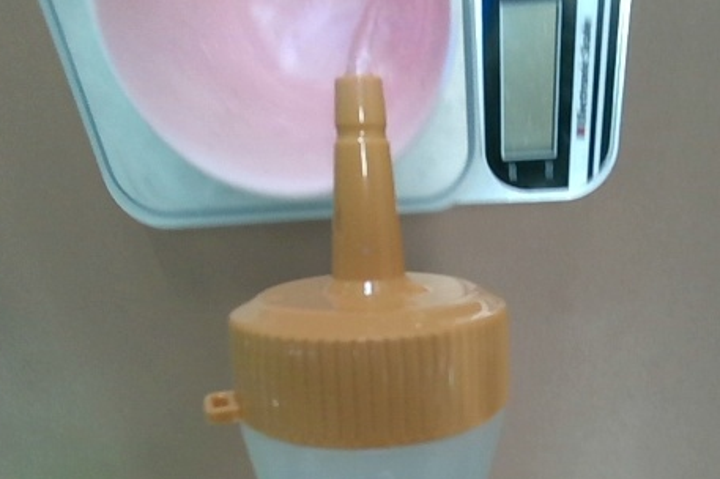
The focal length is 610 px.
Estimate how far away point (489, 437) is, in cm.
21.4
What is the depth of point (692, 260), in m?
0.281
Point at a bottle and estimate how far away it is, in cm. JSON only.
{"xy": [369, 396], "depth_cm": 9.7}
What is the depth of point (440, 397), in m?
0.099
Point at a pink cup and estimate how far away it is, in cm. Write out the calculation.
Pixel: (229, 40)
Edge pixels: (117, 71), (443, 71)
Size in pixels = 443 - 117 = 326 px
Real size ≈ 11.2 cm
Depth = focal length × real size / size in pixels = 610 × 11.2 / 326 = 21.0 cm
